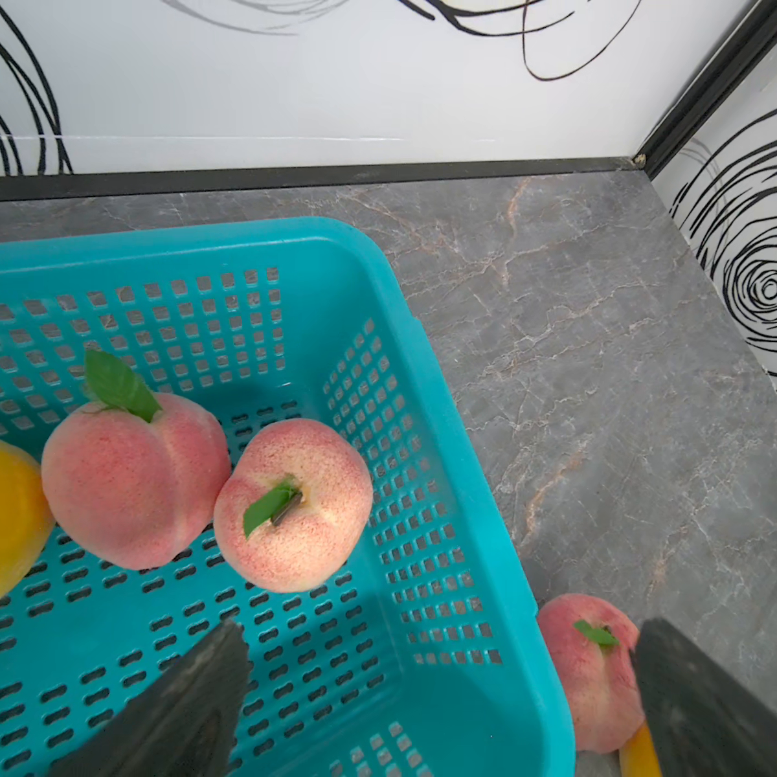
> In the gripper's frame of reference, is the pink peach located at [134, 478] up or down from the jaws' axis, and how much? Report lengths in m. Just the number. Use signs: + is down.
0.021
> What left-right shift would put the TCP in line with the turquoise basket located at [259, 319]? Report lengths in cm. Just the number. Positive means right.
-9.8
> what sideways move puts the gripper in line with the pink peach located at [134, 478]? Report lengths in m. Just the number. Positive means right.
-0.124
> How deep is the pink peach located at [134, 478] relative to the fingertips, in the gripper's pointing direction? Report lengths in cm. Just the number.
8.1
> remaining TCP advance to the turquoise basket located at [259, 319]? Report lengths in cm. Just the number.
16.8
